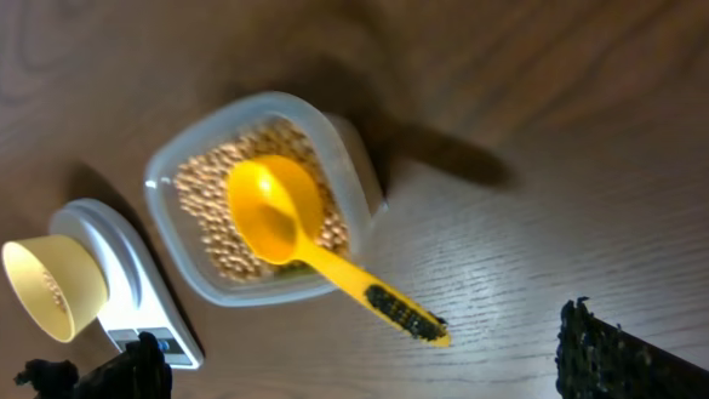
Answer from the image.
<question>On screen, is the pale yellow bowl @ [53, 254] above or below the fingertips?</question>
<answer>Above</answer>
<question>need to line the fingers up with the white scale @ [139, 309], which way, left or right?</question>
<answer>Left</answer>
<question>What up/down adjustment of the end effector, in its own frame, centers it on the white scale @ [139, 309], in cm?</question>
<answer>Down: 20.6 cm</answer>
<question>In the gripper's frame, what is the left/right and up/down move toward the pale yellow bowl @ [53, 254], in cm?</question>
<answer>Left: 29.2 cm, down: 12.3 cm</answer>
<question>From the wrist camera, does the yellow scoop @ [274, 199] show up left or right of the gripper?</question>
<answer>Left</answer>
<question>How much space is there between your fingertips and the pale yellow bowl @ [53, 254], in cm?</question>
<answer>Around 41.1 cm</answer>
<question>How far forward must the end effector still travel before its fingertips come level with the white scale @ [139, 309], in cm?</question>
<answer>Around 28.2 cm</answer>
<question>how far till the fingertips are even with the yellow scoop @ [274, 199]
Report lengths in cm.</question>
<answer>Around 13.8 cm</answer>
